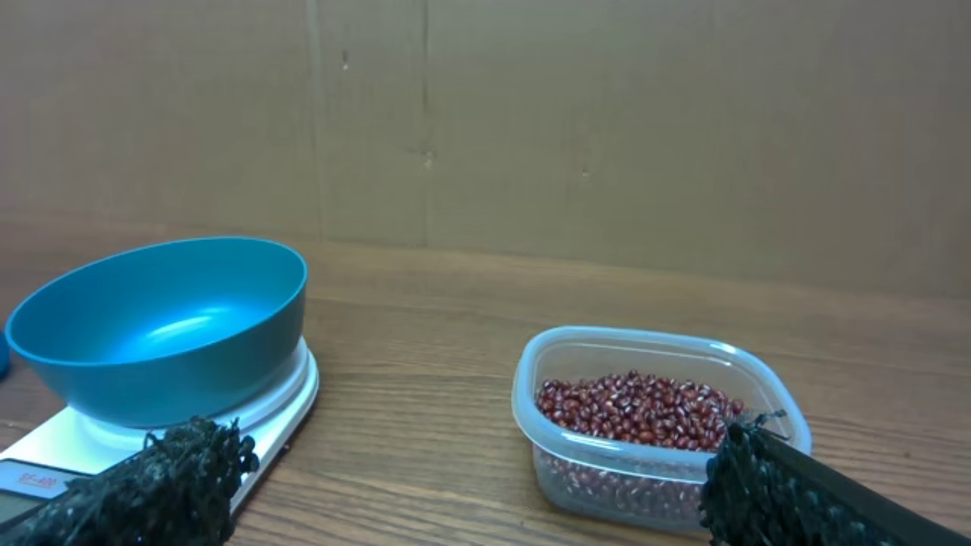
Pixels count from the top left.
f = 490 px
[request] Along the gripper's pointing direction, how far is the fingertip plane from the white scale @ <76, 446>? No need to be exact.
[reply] 15 centimeters
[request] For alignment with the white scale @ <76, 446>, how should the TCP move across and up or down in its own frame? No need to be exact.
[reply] 25 centimeters to the left / 15 centimeters down
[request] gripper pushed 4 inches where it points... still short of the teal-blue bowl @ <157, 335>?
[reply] yes
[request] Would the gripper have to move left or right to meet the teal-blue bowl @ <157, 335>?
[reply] left
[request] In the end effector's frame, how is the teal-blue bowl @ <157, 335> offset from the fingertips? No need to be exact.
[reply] 25 centimeters to the left / 13 centimeters down / 24 centimeters forward
